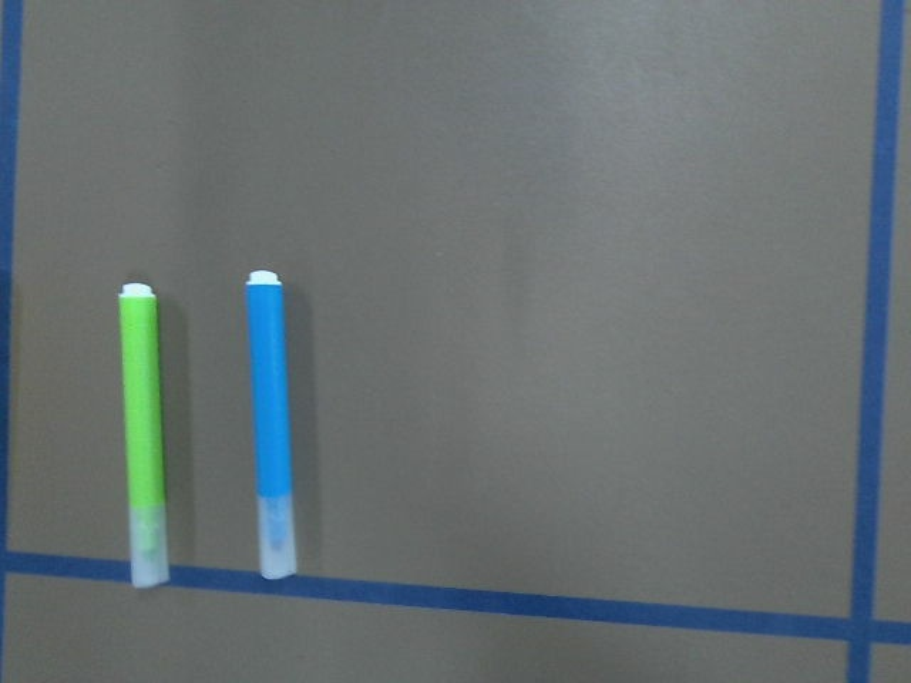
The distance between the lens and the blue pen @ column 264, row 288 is 29 cm.
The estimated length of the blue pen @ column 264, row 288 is 14 cm.
